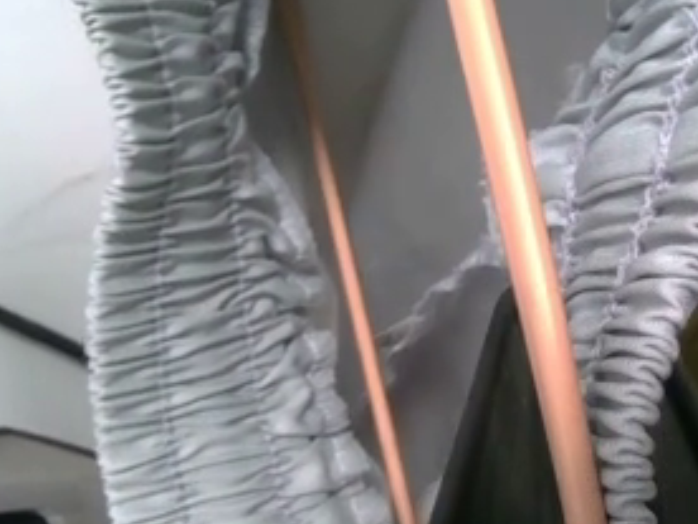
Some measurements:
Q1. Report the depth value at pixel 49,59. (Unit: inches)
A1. about 55.4 in

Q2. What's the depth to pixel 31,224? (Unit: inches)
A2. about 49.5 in

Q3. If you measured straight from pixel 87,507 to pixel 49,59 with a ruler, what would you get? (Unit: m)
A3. about 0.827 m

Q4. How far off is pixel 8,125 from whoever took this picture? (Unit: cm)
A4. about 132.8 cm

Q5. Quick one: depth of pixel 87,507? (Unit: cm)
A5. about 82.6 cm

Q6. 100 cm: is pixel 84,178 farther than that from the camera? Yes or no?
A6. yes

